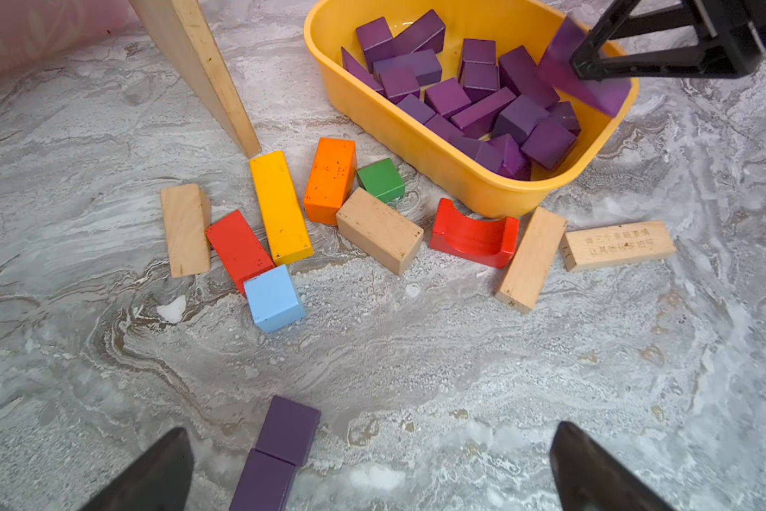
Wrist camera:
If the image is revealed gradually from the bottom up, which of the long yellow block located at (x=277, y=199) or the purple brick located at (x=263, y=489) appears first? Answer in JSON. -> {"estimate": "the purple brick"}
When packing items in order from the camera's right side to its left side, would the gripper be packed before the red block located at (x=233, y=240)? Answer in JSON. -> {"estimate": "yes"}
When adding a border on one side to centre the purple brick located at (x=263, y=489), which side is left without a border, left or right? Answer in JSON. -> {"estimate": "right"}
